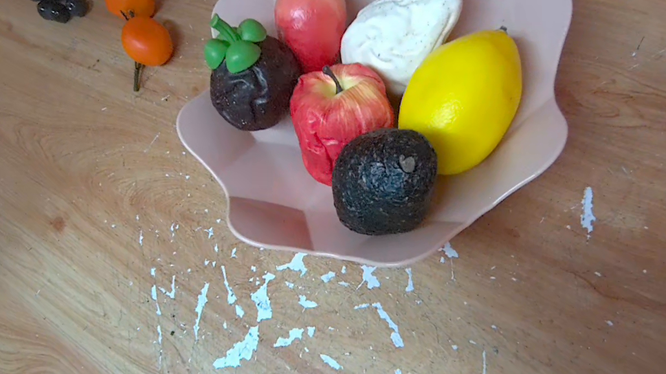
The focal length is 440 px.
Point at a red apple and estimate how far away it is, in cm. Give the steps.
Position in the image: (340, 105)
Edges: (297, 136), (389, 104)
Apparent size = sqrt((389 - 297)^2 + (136 - 104)^2) = 97 px
True size: about 6.0 cm
Distance from the camera = focal length * true size / apparent size = 440 * 6.0 / 97 = 27.2 cm
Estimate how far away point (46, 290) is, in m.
0.36
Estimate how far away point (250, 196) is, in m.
0.29
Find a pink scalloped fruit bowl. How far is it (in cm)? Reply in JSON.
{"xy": [279, 215], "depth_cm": 28.2}
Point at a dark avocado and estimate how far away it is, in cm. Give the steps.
Position in the image: (387, 162)
Edges: (384, 129), (384, 233)
Apparent size = 233 - 129 = 104 px
True size: about 5.3 cm
Distance from the camera = focal length * true size / apparent size = 440 * 5.3 / 104 = 22.4 cm
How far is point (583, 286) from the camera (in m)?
0.26
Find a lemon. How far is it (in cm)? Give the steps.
Position in the image: (465, 88)
Edges: (431, 54), (502, 136)
Apparent size = sqrt((502 - 431)^2 + (136 - 54)^2) = 108 px
True size: about 6.1 cm
Distance from the camera = focal length * true size / apparent size = 440 * 6.1 / 108 = 24.9 cm
